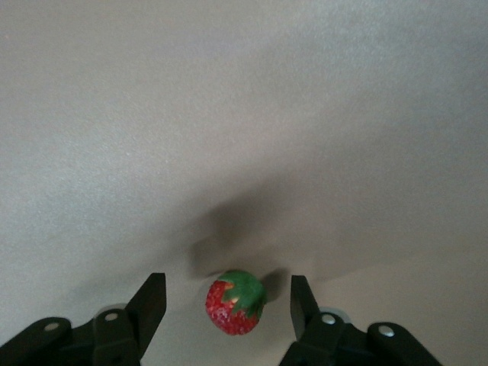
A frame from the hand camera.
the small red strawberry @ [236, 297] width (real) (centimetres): 3
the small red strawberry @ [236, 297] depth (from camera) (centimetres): 15
